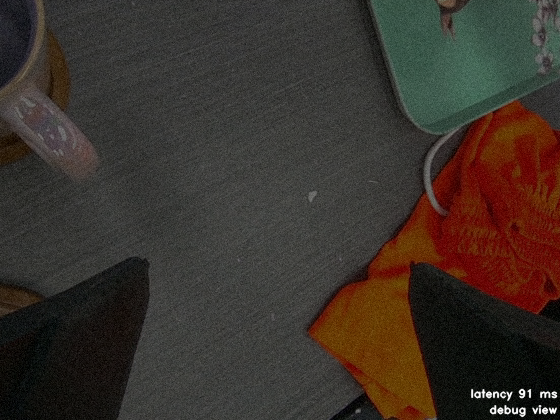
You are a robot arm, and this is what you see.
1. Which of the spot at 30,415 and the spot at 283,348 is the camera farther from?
The spot at 283,348
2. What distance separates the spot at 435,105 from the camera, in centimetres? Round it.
Roughly 42 cm
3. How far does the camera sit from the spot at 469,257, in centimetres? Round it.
Roughly 41 cm
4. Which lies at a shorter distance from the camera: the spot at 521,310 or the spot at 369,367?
The spot at 521,310
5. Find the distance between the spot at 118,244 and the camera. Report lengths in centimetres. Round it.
Roughly 31 cm
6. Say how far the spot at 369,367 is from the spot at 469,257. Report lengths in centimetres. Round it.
Roughly 14 cm
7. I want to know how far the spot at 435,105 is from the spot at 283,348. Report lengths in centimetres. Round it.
Roughly 27 cm
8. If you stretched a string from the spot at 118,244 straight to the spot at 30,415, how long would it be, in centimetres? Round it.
Roughly 24 cm
